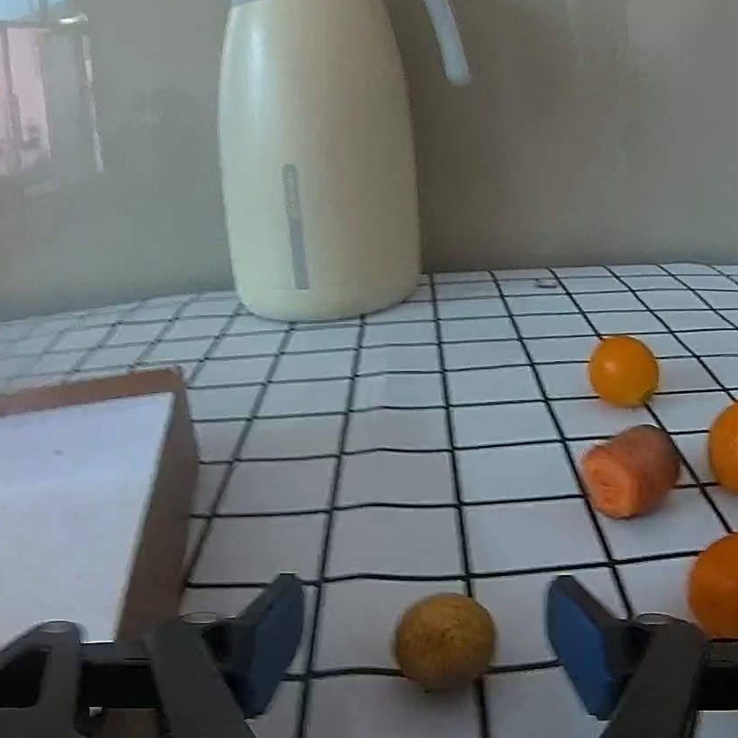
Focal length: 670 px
Prompt: In a camera coordinate system whose z axis points into the scene, would the cream thermos jug at pixel (x=312, y=96) sit at a higher z than the small brown speckled fruit at pixel (x=445, y=639)?
(A) yes (B) no
Response: A

Prompt: If the cream thermos jug at pixel (x=312, y=96) were turned to face the small brown speckled fruit at pixel (x=445, y=639), would it be facing to the right or left in the photo?
(A) left (B) right
Response: B

Prompt: If you trim the photo inward from its left edge, which gets cut off first, the small brown speckled fruit at pixel (x=445, y=639) or the cream thermos jug at pixel (x=312, y=96)?
(A) the small brown speckled fruit (B) the cream thermos jug
Response: B

Prompt: A gripper starting at the camera moves straight at a fixed speed. Which of the cream thermos jug at pixel (x=312, y=96) or the small brown speckled fruit at pixel (x=445, y=639) takes more time to reach?
(A) the cream thermos jug (B) the small brown speckled fruit
Response: A

